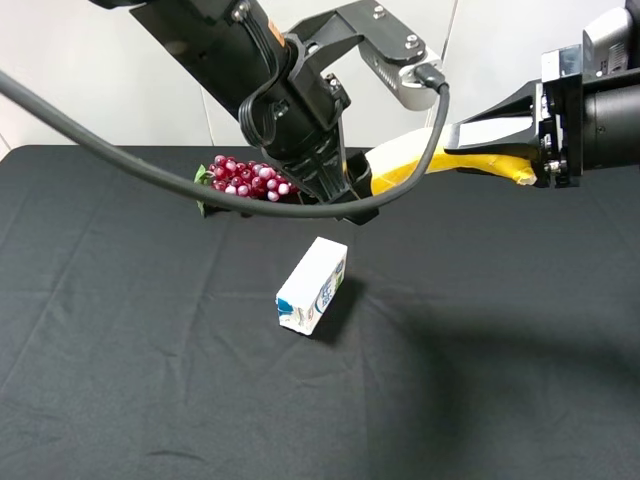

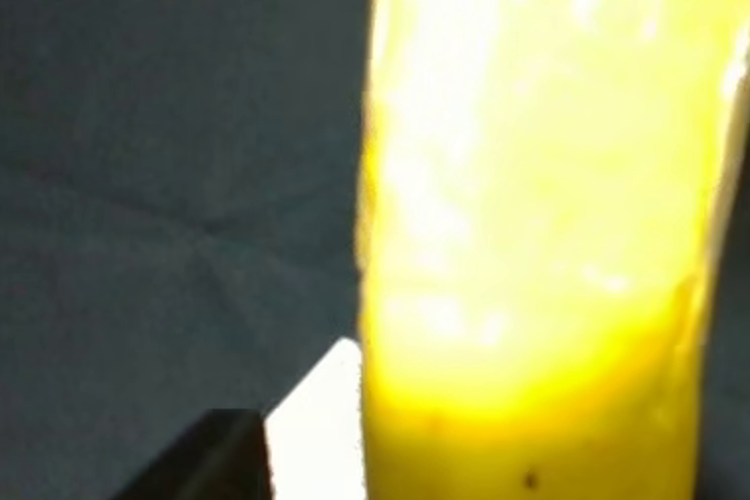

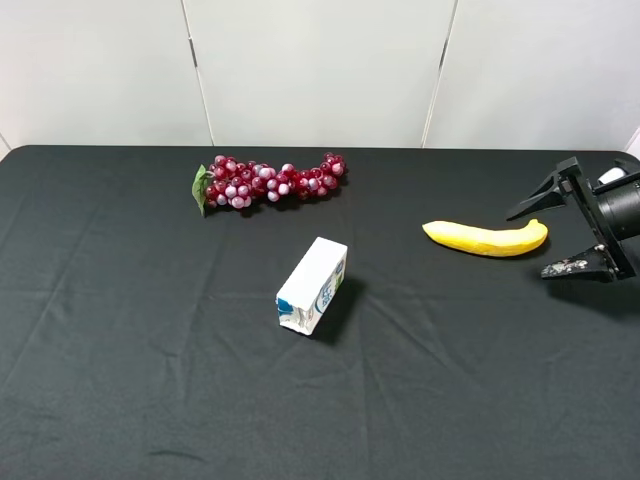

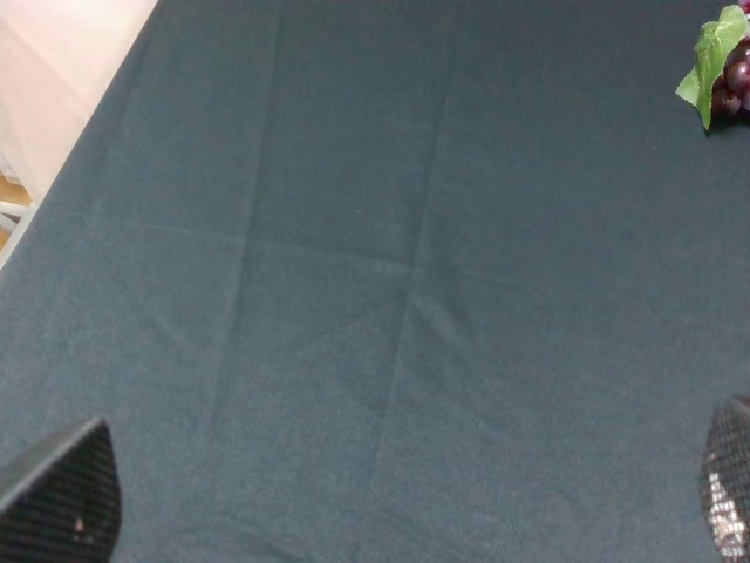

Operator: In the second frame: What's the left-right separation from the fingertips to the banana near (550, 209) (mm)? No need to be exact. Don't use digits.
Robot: left by three millimetres
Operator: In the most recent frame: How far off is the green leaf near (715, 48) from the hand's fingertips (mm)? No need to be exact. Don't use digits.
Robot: four hundred thirty-eight millimetres
